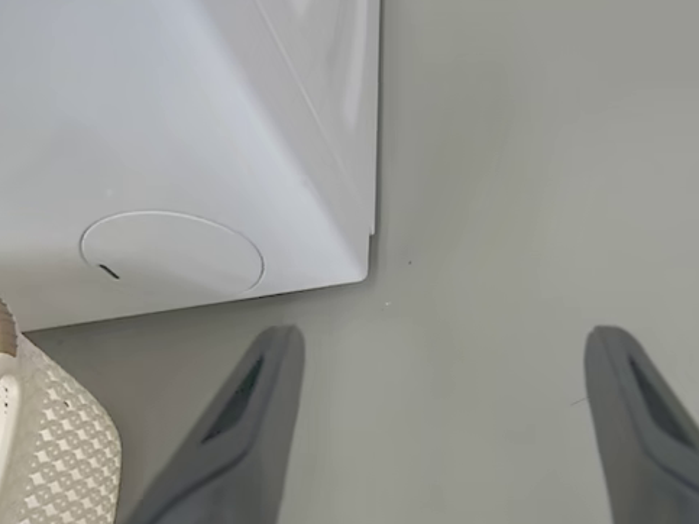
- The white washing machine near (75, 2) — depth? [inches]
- Roughly 11.2 inches from the viewpoint.
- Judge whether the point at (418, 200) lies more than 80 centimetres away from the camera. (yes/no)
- no
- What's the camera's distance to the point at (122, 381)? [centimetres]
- Depth: 51.9 centimetres.
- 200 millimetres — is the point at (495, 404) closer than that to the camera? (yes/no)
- no
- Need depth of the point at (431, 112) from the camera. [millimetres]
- Roughly 539 millimetres from the viewpoint.
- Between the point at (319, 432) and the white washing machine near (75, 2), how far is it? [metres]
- ~0.278 metres
